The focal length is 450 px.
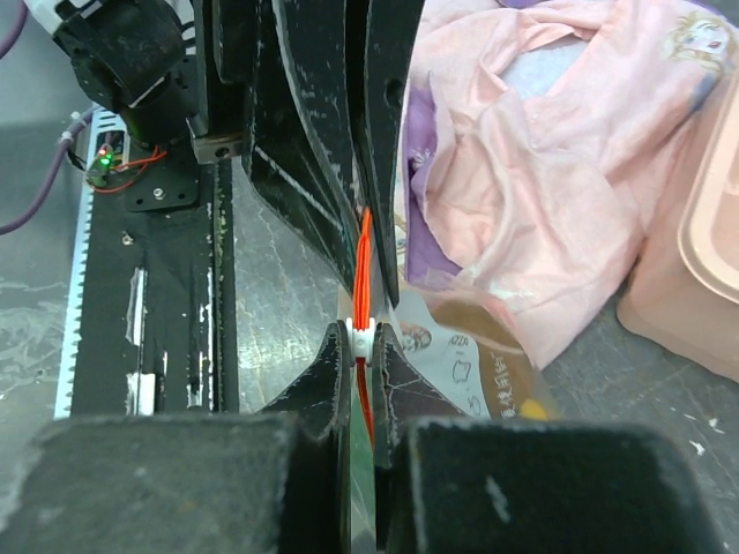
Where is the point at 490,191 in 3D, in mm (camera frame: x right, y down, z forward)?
(106, -77, 396)

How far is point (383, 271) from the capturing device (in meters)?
0.170

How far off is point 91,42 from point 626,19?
0.520 meters

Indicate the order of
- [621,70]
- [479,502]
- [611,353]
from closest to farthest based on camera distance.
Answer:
[479,502] → [611,353] → [621,70]

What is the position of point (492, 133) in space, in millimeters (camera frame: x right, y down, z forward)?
(107, -126, 390)

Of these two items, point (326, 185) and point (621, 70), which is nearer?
point (326, 185)

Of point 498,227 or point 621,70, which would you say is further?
point 621,70

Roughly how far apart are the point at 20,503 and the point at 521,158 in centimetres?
39.4

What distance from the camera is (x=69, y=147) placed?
464 mm

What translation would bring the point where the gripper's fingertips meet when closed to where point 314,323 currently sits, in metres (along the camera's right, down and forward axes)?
(-0.045, 0.022, 0.238)

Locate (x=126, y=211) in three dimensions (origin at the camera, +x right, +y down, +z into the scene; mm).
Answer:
(-233, -64, 430)

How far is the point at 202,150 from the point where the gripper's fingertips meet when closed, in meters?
0.100

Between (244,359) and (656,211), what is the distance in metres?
0.384

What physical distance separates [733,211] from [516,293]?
23.5 cm

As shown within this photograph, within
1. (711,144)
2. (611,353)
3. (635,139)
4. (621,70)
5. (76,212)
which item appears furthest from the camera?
(621,70)

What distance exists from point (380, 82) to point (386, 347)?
8.6 cm

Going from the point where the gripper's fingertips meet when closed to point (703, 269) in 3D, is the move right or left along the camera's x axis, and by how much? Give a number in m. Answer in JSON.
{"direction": "right", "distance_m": 0.186}

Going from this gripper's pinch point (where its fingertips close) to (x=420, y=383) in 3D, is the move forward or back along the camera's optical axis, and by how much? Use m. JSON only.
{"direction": "back", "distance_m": 0.055}

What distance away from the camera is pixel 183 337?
0.384 meters

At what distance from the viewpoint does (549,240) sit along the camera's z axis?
1.230 feet

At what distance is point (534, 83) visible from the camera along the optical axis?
1.583ft

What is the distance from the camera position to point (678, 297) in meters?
0.288

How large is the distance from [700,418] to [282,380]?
0.333 metres

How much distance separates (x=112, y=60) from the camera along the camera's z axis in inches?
13.23

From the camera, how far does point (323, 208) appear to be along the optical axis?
0.168 metres

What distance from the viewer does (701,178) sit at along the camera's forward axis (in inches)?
10.67

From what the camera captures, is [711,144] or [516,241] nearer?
[711,144]
